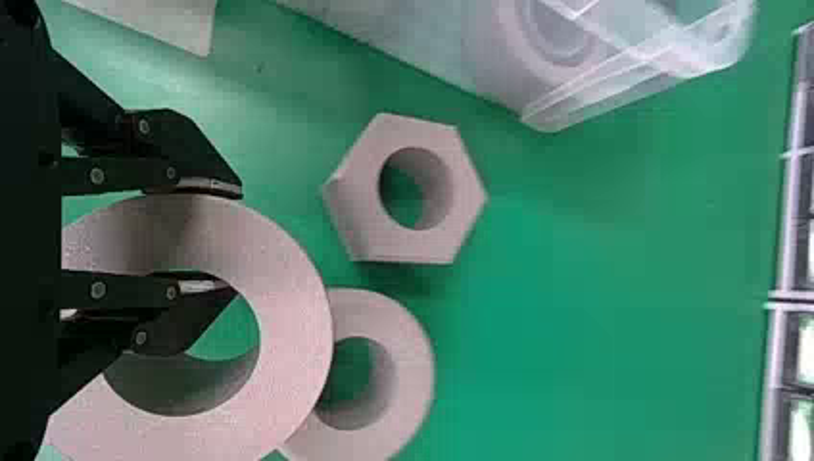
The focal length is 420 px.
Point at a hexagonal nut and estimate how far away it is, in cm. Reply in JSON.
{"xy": [406, 143], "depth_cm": 24.6}
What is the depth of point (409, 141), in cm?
24.8
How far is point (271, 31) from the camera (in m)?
0.274
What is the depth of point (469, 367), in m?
0.306
